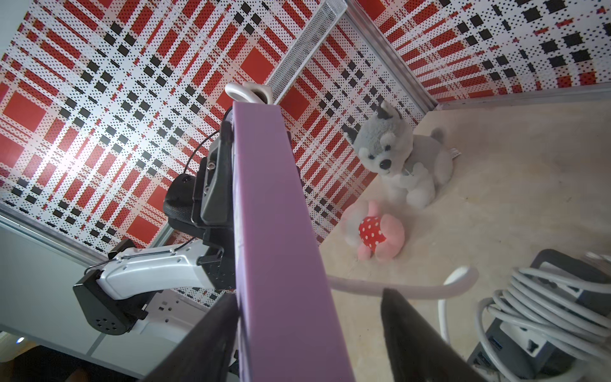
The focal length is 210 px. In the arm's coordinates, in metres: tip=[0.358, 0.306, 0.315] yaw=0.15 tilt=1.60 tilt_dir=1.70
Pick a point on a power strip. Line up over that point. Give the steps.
Power strip: at (531, 357)
Spot straight below the gripper: (309, 310)
Error right in the picture ≈ 0.047 m
Error up in the picture ≈ 0.063 m (as if seen from straight overhead; perspective puts the point's pixel below the landing spot)
Picture right, in the arm's axes = (cos(yaw), sin(yaw)) = (cos(0.15), sin(0.15)) = (0.989, 0.149)
Picture up, in the arm's axes = (-sin(yaw), cos(yaw)) = (-0.149, 0.989)
Move = error right * picture right + error up * picture up = 0.047 * (0.989, 0.149) + 0.063 * (-0.149, 0.989) = (0.037, 0.069) m
Goal = tip + move = (0.358, 0.306) + (0.037, 0.069) = (0.395, 0.375) m
Distance to move = sqrt(0.037^2 + 0.069^2) = 0.078 m
Lined up already (within 0.02 m)? 0.078 >= 0.02, so no
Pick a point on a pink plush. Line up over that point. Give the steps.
Pink plush: at (372, 229)
Spot straight below the gripper: (309, 310)
Error right in the picture ≈ -0.040 m (as if seen from straight overhead; perspective puts the point's pixel right of the landing spot)
Error up in the picture ≈ 0.328 m
Picture right, in the arm's axes = (cos(yaw), sin(yaw)) = (cos(0.15), sin(0.15)) = (0.989, 0.149)
Picture up, in the arm's axes = (-sin(yaw), cos(yaw)) = (-0.149, 0.989)
Move = error right * picture right + error up * picture up = -0.040 * (0.989, 0.149) + 0.328 * (-0.149, 0.989) = (-0.088, 0.318) m
Goal = tip + move = (0.358, 0.306) + (-0.088, 0.318) = (0.270, 0.624) m
Distance to move = sqrt((-0.088)^2 + 0.318^2) = 0.330 m
Lined up already (within 0.02 m)? 0.330 >= 0.02, so no
